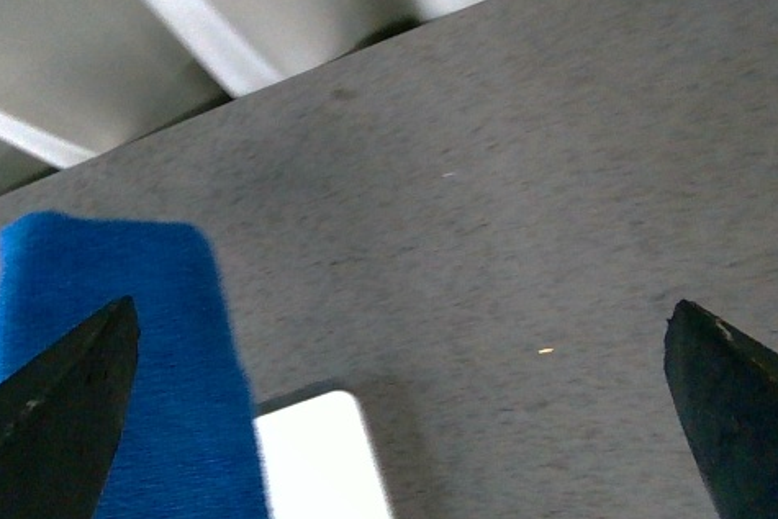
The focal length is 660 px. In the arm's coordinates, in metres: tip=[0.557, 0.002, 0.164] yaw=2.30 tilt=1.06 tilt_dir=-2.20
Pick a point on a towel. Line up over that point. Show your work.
Towel: at (182, 498)
Going straight down, the gripper lands at: (526, 468)
Gap right in the image ≈ -0.098 m
Gap up in the image ≈ -0.018 m
Image right, in the arm's axes = (cos(yaw), sin(yaw)) = (cos(2.30), sin(2.30)) = (-0.666, 0.746)
Image up, in the arm's axes = (-sin(yaw), cos(yaw)) = (-0.746, -0.666)
Move = gap right * image right + gap up * image up = -0.098 * (-0.666, 0.746) + (-0.018) * (-0.746, -0.666) = (0.079, -0.061) m
New position = tip + move = (0.557, 0.002) + (0.079, -0.061) = (0.636, -0.059) m
Distance to move = sqrt(0.079^2 + (-0.061)^2) = 0.100 m
Lined up before the move (within 0.02 m)? 0.100 >= 0.02, so no
